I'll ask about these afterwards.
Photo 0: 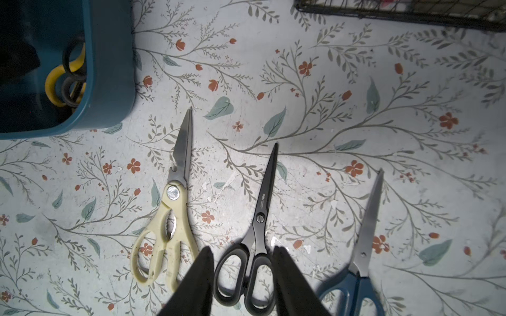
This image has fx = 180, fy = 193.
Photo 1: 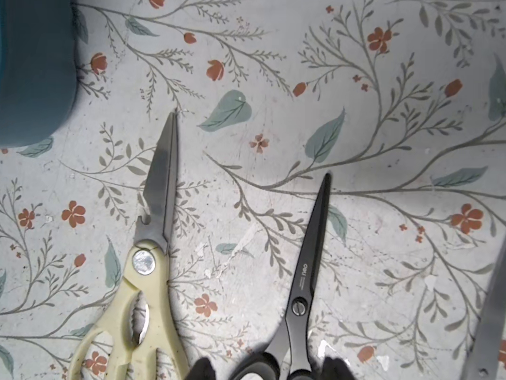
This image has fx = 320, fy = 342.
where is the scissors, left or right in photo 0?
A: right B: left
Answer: B
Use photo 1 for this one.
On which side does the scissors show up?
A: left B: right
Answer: A
